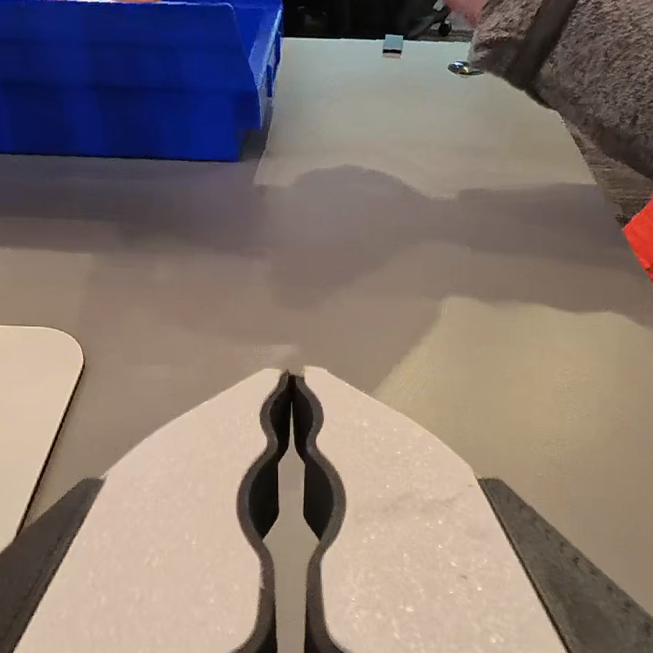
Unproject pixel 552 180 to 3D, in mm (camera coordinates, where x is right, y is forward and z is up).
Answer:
(158, 475, 98)

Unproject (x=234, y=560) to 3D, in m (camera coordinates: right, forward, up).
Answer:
(-0.012, 0.076, -0.030)

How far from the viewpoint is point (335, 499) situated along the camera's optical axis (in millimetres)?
89

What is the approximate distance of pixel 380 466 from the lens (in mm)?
95

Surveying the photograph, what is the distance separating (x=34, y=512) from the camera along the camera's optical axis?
0.235m

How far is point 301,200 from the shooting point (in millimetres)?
440

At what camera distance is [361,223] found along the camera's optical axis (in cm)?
41.8

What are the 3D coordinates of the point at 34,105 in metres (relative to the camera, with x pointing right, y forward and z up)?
(-0.200, 0.449, 0.147)

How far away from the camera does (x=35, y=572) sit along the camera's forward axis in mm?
73

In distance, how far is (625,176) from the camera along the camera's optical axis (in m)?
2.308

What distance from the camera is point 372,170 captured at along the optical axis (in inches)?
18.80

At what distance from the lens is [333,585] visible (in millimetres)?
73
